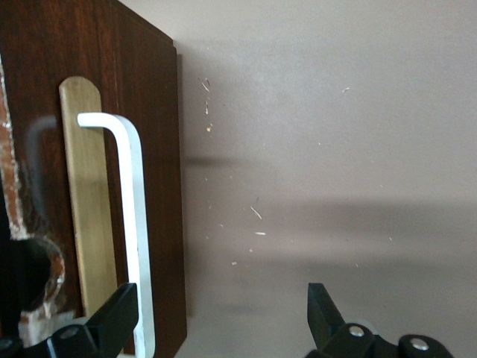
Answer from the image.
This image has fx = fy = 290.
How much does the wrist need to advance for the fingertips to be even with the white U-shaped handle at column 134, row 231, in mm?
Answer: 11 mm
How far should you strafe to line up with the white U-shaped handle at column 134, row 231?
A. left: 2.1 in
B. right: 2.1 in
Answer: A
